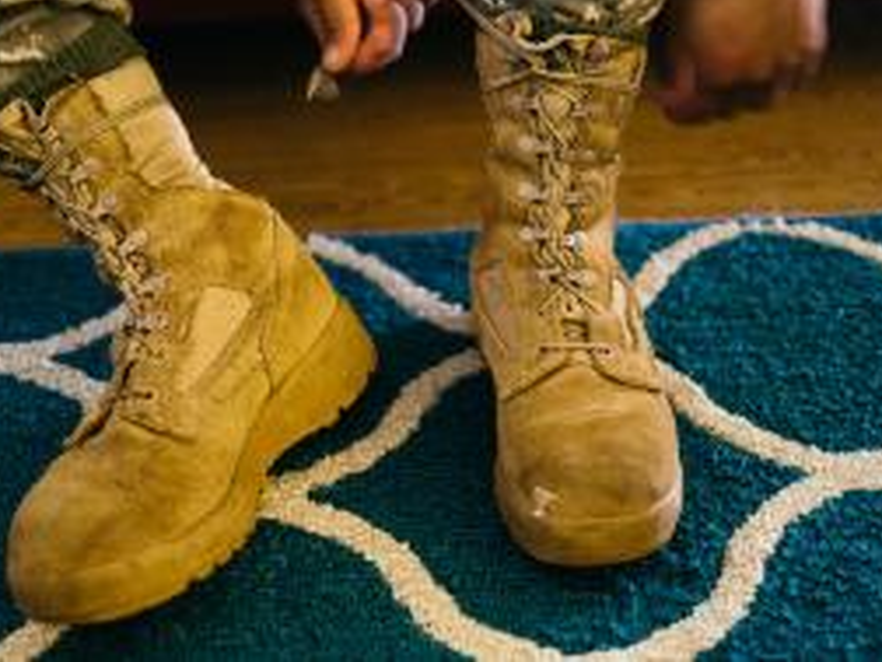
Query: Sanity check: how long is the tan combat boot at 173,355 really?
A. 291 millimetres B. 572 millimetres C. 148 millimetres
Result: A.
